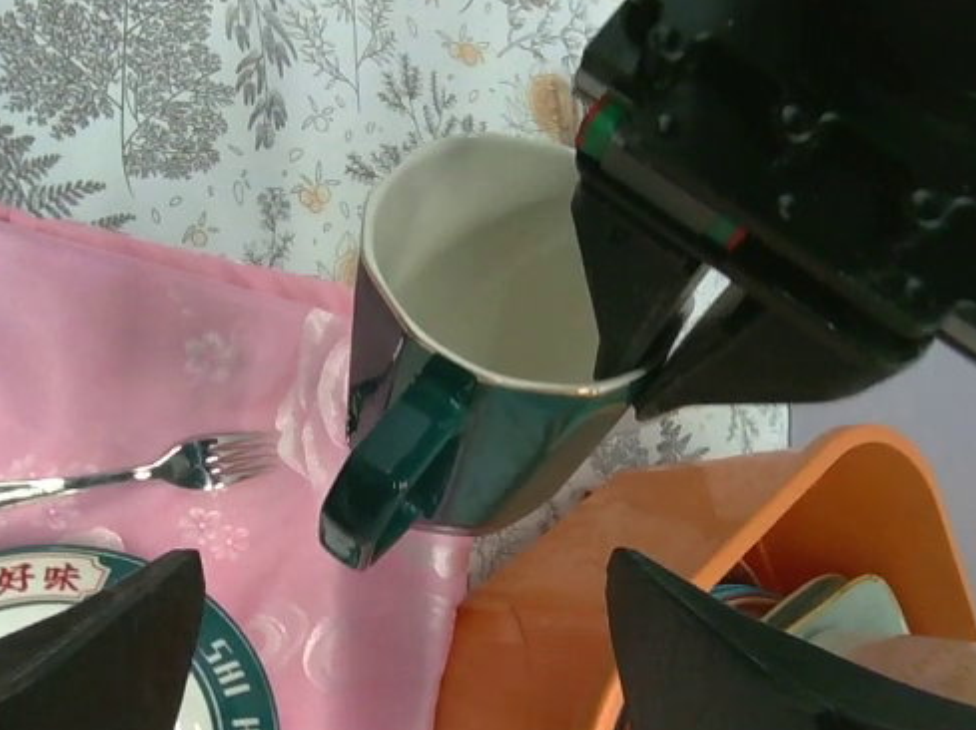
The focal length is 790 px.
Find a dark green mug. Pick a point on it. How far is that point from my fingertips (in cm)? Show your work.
Where the fingertips would meet: at (402, 566), depth ≈ 14.9 cm
Dark green mug: at (478, 407), depth ≈ 17.3 cm
Forward = object depth − fingertip depth = 17.3 − 14.9 = 2.4 cm
Right of the fingertips ≈ 1.6 cm
Down from the fingertips ≈ -3.2 cm
Distance = √(forward² + right² + down²) = √(2.4² + 1.6² + (-3.2)²) = 4.3 cm
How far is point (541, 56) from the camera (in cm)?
48.3
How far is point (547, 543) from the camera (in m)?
0.42
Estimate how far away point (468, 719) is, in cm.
34.5
